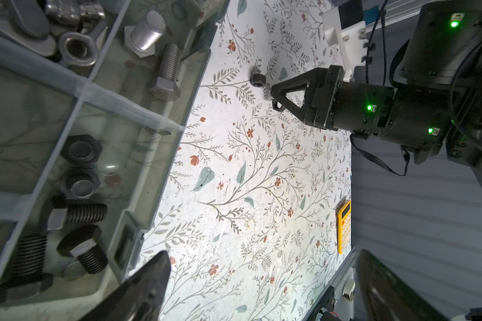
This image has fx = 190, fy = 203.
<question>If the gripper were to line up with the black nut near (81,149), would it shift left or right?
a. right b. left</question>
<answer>b</answer>
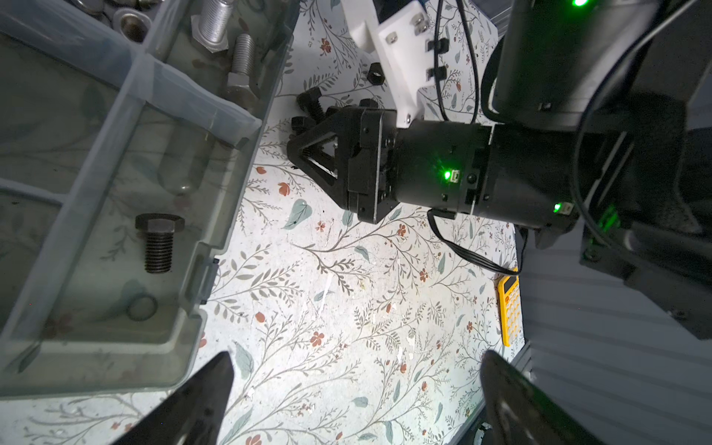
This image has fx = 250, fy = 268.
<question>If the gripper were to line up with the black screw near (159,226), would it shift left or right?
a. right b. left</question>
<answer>b</answer>
